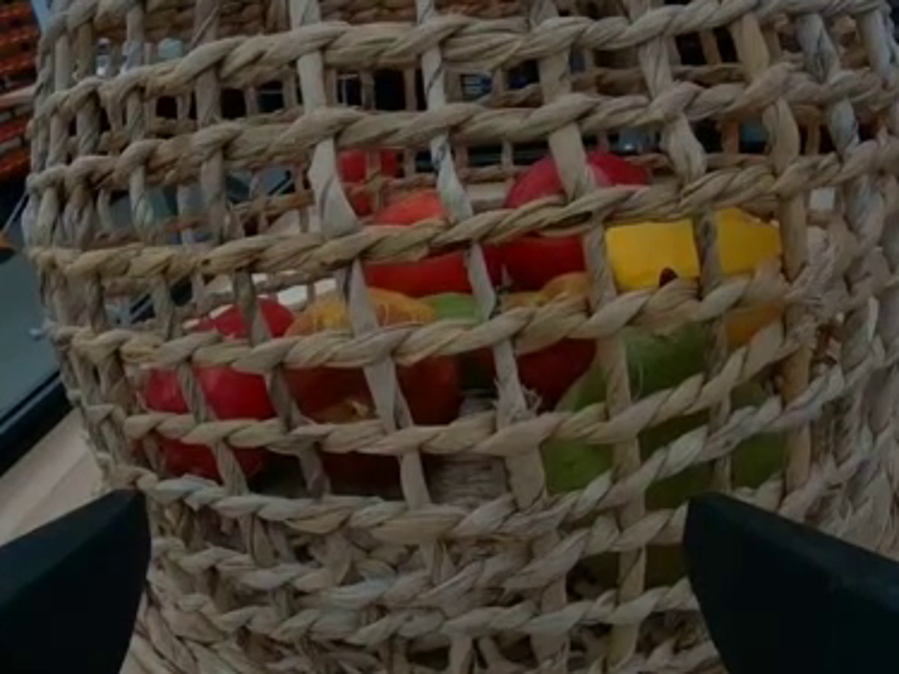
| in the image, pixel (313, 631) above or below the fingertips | below |
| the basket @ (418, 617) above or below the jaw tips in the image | below |
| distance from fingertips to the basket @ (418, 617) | 10.3 cm |
